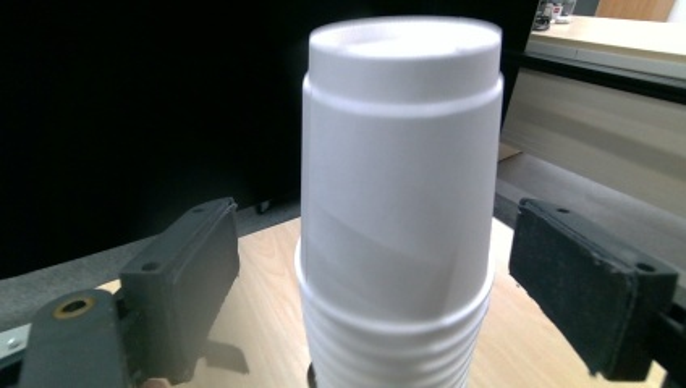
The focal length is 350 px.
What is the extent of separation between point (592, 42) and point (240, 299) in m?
1.405

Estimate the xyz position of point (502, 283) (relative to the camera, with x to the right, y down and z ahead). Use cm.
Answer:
(20.9, 11.8, 45.8)

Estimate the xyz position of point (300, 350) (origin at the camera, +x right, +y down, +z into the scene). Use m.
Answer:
(-0.047, 0.176, 0.393)

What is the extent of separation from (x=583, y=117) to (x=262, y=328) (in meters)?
1.420

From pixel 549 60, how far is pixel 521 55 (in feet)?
0.260

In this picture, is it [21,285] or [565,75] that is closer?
[565,75]

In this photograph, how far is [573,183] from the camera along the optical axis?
176.5 centimetres

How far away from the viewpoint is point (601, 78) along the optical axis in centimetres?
90.1

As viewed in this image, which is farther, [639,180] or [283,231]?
[639,180]

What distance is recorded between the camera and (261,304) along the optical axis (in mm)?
450

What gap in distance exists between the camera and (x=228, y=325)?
42.7 centimetres

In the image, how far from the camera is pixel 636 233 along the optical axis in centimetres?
144.5

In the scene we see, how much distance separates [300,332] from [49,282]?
1.557 metres

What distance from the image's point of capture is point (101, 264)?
1503 mm

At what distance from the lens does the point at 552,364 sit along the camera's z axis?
367 mm

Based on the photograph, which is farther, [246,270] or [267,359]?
[246,270]

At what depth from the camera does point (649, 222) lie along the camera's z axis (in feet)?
4.871

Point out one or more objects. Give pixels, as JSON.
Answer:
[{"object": "top cup", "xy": [400, 177]}]
